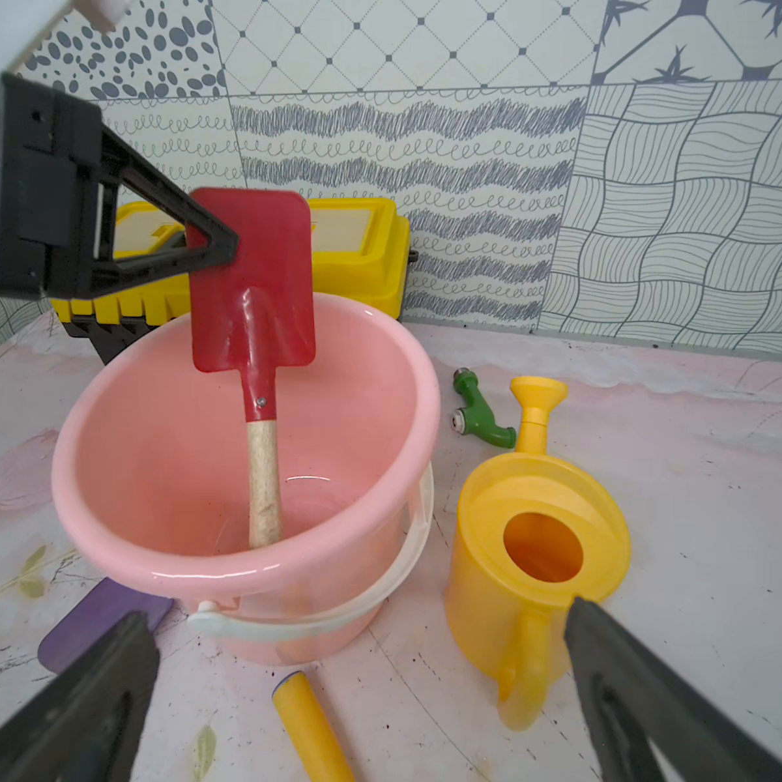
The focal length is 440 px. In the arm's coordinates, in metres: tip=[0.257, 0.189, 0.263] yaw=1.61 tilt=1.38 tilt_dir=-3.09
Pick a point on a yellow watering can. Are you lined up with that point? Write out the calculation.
Yellow watering can: at (541, 544)
Spot straight below the gripper: below the picture
Offset right in the picture ≈ 0.100 m
Offset up in the picture ≈ 0.111 m
Picture right, in the arm's axes = (cos(yaw), sin(yaw)) = (cos(1.61), sin(1.61)) = (-0.039, 0.999)
Picture up, in the arm's axes = (-sin(yaw), cos(yaw)) = (-0.999, -0.039)
Move = offset right * picture right + offset up * picture up = 0.100 * (-0.039, 0.999) + 0.111 * (-0.999, -0.039) = (-0.115, 0.096) m
New position = tip + move = (0.257, 0.189) + (-0.115, 0.096) = (0.142, 0.285) m
Distance to move = sqrt((-0.115)^2 + 0.096^2) = 0.150 m
Lined up (within 0.02 m)? 0.150 >= 0.02, so no
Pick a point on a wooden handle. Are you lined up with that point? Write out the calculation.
Wooden handle: at (264, 444)
Spot straight below the gripper: below the picture
Offset right in the picture ≈ -0.057 m
Offset up in the picture ≈ 0.124 m
Picture right, in the arm's axes = (cos(yaw), sin(yaw)) = (cos(1.61), sin(1.61)) = (-0.039, 0.999)
Picture up, in the arm's axes = (-sin(yaw), cos(yaw)) = (-0.999, -0.039)
Move = offset right * picture right + offset up * picture up = -0.057 * (-0.039, 0.999) + 0.124 * (-0.999, -0.039) = (-0.122, -0.062) m
New position = tip + move = (0.257, 0.189) + (-0.122, -0.062) = (0.135, 0.127) m
Distance to move = sqrt((-0.122)^2 + (-0.062)^2) = 0.137 m
Lined up (within 0.02 m)? 0.137 >= 0.02, so no
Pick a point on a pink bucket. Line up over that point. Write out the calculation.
Pink bucket: at (150, 457)
Spot straight below the gripper: below the picture
Offset right in the picture ≈ -0.154 m
Offset up in the picture ≈ 0.164 m
Picture right, in the arm's axes = (cos(yaw), sin(yaw)) = (cos(1.61), sin(1.61)) = (-0.039, 0.999)
Picture up, in the arm's axes = (-sin(yaw), cos(yaw)) = (-0.999, -0.039)
Move = offset right * picture right + offset up * picture up = -0.154 * (-0.039, 0.999) + 0.164 * (-0.999, -0.039) = (-0.158, -0.160) m
New position = tip + move = (0.257, 0.189) + (-0.158, -0.160) = (0.099, 0.029) m
Distance to move = sqrt((-0.158)^2 + (-0.160)^2) = 0.225 m
Lined up already (within 0.02 m)? 0.225 >= 0.02, so no
